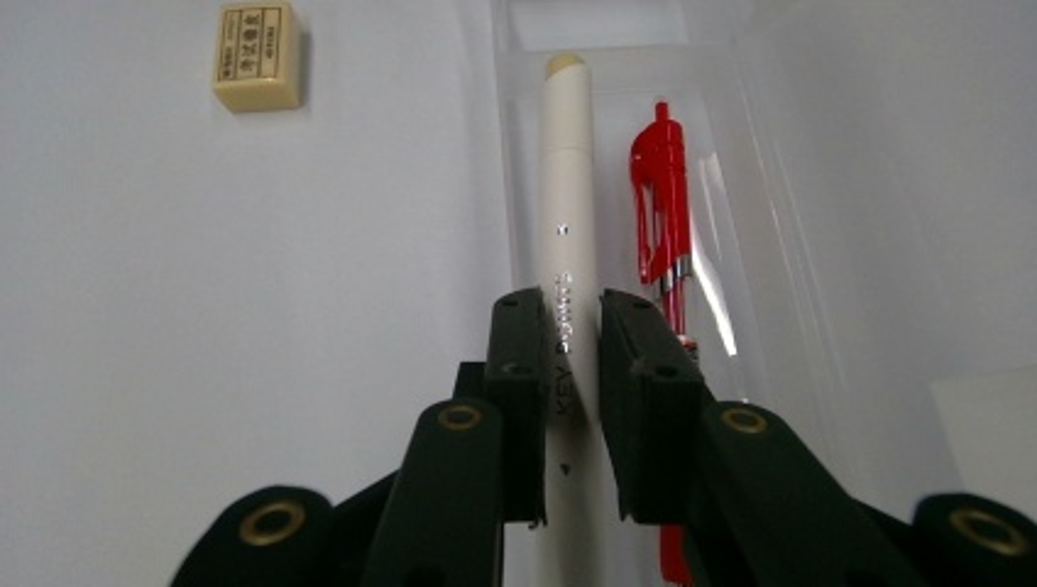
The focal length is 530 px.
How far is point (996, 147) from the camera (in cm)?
17.0
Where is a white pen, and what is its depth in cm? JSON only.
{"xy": [571, 539], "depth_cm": 8.7}
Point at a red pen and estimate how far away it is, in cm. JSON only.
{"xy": [656, 150], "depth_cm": 15.5}
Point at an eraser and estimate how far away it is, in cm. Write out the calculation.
Position in the image: (258, 67)
Edge pixels: (216, 57), (299, 57)
Span in the image = 299 − 216 = 83 px
Actual span ≈ 2.4 cm
Depth = focal length × actual span / span in the image = 530 × 2.4 / 83 = 15.3 cm
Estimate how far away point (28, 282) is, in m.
0.15
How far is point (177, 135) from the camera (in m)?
0.17
